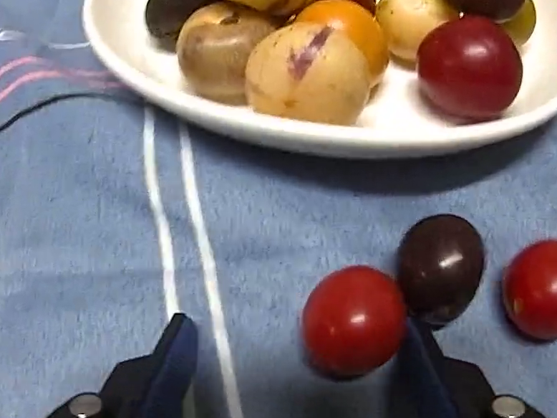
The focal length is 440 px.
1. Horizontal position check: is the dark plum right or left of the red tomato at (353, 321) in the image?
Right
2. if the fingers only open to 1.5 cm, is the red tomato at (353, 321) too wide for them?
Yes
